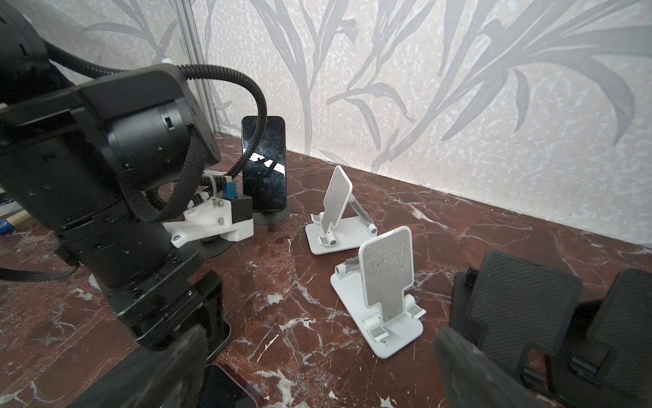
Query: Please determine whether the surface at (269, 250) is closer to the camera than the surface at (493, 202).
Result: Yes.
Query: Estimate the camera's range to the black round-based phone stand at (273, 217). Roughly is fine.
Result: Seen from the camera, the black round-based phone stand at (273, 217) lies at a depth of 42 cm.
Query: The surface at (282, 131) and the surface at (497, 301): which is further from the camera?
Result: Comparing the surface at (282, 131) with the surface at (497, 301), the object at greater depth is the surface at (282, 131).
